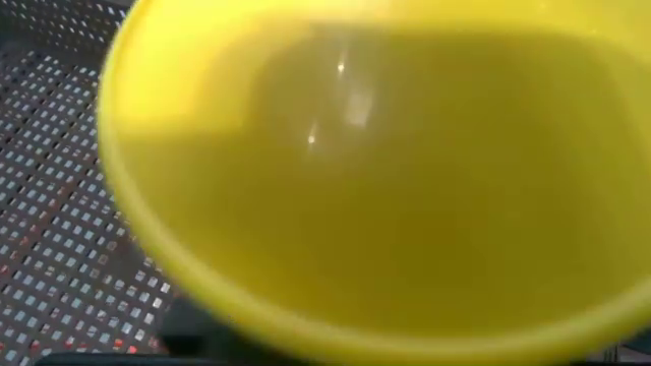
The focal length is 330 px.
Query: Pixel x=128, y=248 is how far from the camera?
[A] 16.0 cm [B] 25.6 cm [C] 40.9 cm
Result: [B] 25.6 cm
